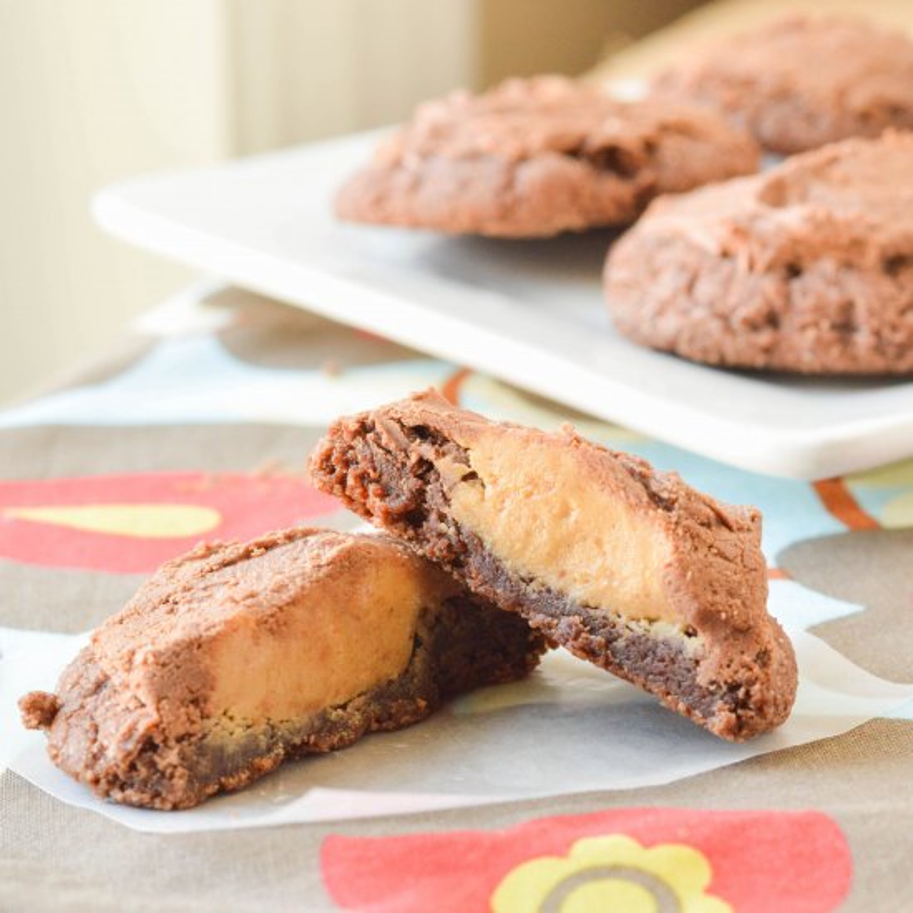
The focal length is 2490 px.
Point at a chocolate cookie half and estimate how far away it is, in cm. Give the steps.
Location: (269, 664)
Endpoints: (25, 724), (518, 620)
Size in the image = √((518 - 25)² + (724 - 620)²) = 504 px
Real size ≈ 6.3 cm
Depth = focal length × real size / size in the image = 2490 × 6.3 / 504 = 31.1 cm
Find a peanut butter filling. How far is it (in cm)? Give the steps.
Location: (561, 525)
Endpoints: (440, 462), (681, 620)
Size in the image = √((681 - 440)² + (620 - 462)²) = 288 px
Real size ≈ 3.6 cm
Depth = focal length × real size / size in the image = 2490 × 3.6 / 288 = 31.1 cm
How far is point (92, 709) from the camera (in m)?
0.306
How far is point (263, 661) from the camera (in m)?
0.306
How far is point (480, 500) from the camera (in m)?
0.318
